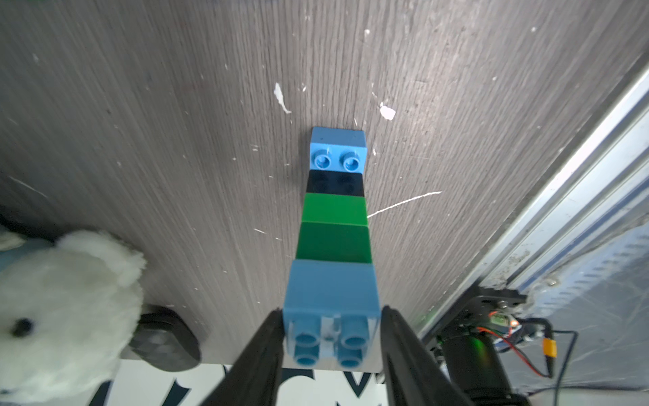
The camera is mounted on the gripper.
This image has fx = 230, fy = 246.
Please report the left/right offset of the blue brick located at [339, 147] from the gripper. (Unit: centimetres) 0.5 right
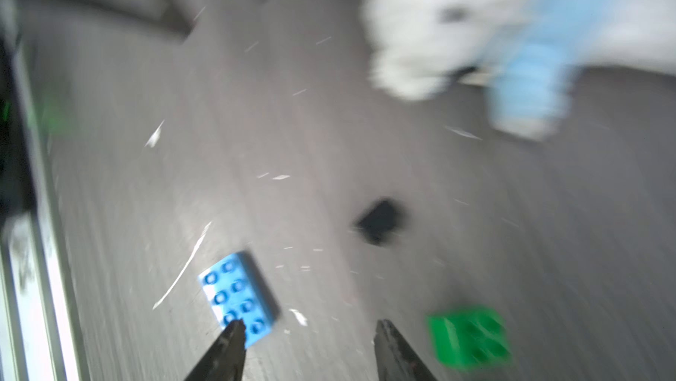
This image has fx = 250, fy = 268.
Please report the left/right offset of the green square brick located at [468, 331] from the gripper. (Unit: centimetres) 11.3 right
